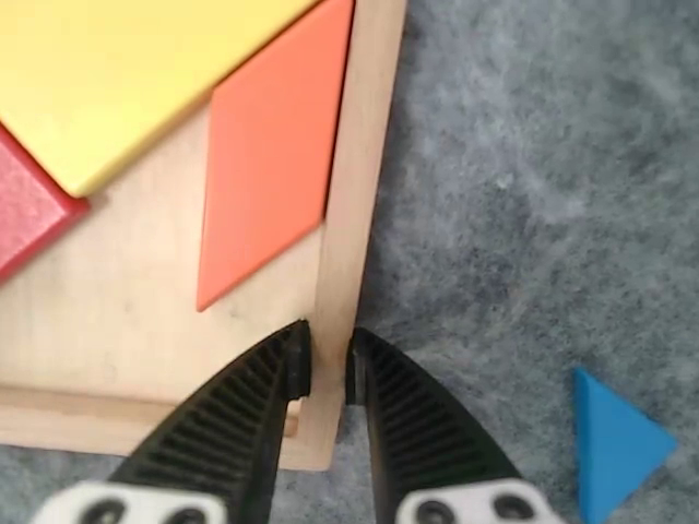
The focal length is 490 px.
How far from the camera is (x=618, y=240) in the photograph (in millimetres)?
122

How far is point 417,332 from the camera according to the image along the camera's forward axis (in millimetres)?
126

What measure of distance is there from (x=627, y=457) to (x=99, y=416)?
0.14m

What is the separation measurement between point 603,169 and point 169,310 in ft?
0.36

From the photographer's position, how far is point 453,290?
123 mm

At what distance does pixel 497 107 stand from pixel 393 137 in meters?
0.02

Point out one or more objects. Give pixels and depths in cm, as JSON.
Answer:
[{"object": "yellow triangle", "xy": [131, 78], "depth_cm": 10.3}, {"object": "orange parallelogram", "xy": [273, 165], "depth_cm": 10.7}, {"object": "red triangle", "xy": [27, 212], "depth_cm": 10.8}, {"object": "light blue triangle", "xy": [612, 441], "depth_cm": 13.0}]

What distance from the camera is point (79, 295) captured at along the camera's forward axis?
0.390 ft

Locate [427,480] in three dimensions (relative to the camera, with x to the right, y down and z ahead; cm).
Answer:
(1.0, 3.3, 7.6)

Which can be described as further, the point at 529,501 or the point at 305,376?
the point at 305,376

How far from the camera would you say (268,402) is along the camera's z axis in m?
0.09

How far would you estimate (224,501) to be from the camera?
7.1cm

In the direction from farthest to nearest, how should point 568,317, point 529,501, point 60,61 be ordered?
point 568,317, point 60,61, point 529,501

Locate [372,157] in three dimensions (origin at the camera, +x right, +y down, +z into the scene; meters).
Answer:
(0.003, -0.023, 0.107)

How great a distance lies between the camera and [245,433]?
0.278 ft

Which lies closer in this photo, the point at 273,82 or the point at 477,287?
the point at 273,82

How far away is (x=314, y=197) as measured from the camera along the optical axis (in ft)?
0.36
